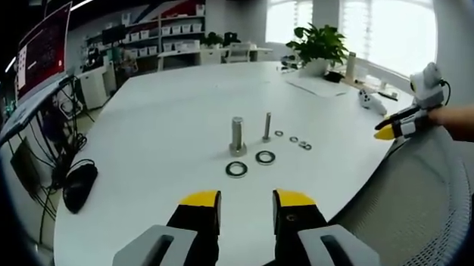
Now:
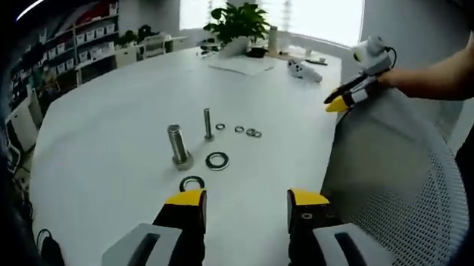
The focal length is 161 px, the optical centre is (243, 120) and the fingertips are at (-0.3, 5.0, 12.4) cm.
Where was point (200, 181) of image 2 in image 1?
[244, 168]
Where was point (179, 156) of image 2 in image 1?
[235, 143]
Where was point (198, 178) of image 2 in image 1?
[243, 165]
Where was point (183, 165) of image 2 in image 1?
[236, 152]
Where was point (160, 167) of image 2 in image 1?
[215, 149]
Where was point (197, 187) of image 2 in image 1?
[240, 171]
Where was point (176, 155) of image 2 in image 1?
[234, 142]
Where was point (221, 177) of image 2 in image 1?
[264, 171]
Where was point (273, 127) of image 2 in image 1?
[325, 145]
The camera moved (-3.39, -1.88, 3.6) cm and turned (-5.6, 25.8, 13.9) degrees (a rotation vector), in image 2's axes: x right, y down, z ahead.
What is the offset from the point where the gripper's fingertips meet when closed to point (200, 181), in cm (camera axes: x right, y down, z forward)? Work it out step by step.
Same point in image 1: (244, 168)
Lens distortion: too large to triangulate
Depth by eye ≈ 20.0 cm
Right of the camera ≈ -5.9 cm
Down from the camera ≈ 8.3 cm
Offset = (right, down, depth) − fingertips = (-5.9, 8.3, 20.0) − (-0.3, 5.0, 12.4) = (-5.6, 3.3, 7.6) cm
Between the fingers? no
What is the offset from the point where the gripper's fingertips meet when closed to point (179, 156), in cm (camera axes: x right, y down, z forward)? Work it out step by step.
Same point in image 1: (235, 143)
Lens distortion: too large to triangulate
Depth by eye ≈ 20.8 cm
Right of the camera ≈ -9.1 cm
Down from the camera ≈ 5.0 cm
Offset = (right, down, depth) − fingertips = (-9.1, 5.0, 20.8) − (-0.3, 5.0, 12.4) = (-8.8, 0.0, 8.4) cm
Between the fingers? no
